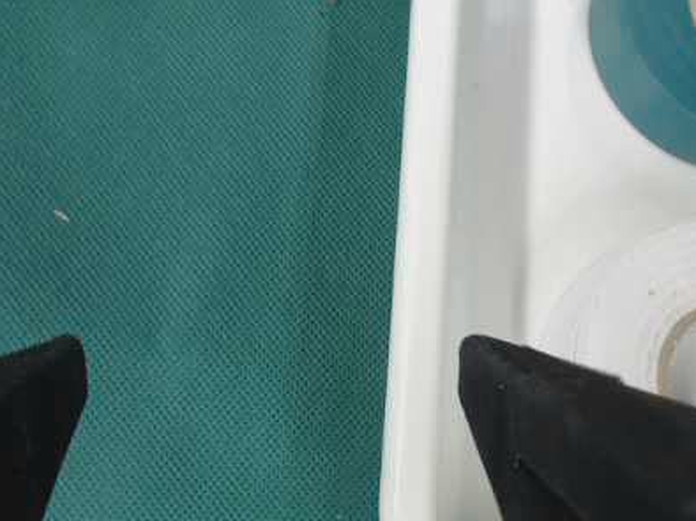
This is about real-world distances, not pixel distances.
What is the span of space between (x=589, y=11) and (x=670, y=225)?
5.8 centimetres

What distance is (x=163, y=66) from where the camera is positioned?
27.1 centimetres

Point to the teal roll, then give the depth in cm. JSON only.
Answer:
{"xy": [652, 82], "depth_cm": 27.4}

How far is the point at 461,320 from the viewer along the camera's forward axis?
0.867ft

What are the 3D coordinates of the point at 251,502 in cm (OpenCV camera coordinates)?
(-2.1, 5.3, 24.7)

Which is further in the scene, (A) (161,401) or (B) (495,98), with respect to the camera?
(B) (495,98)

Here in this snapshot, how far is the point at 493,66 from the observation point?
0.285 meters

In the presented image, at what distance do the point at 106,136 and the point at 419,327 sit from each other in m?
0.091

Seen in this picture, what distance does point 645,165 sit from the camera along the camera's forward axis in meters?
0.287

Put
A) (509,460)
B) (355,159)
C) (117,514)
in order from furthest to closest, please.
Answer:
(355,159) > (117,514) > (509,460)

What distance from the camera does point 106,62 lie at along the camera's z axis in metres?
0.268

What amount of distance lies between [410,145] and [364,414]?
0.064 meters

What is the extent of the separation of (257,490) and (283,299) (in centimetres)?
4.4

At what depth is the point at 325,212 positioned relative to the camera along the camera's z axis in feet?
0.884

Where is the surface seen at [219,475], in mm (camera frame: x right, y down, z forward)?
(-28, 47, 247)

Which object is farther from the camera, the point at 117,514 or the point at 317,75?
the point at 317,75

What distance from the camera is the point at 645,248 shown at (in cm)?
26.2

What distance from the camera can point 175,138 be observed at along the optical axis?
0.875 ft
